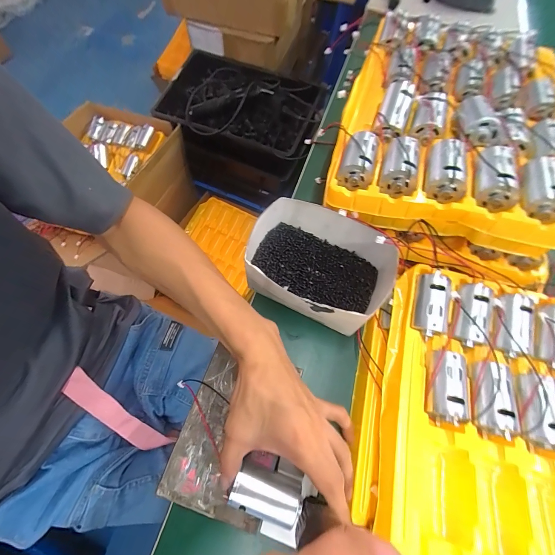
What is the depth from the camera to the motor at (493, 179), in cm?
26.4
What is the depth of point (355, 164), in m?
0.28
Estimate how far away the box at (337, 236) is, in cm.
32.2
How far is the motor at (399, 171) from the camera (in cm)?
28.4
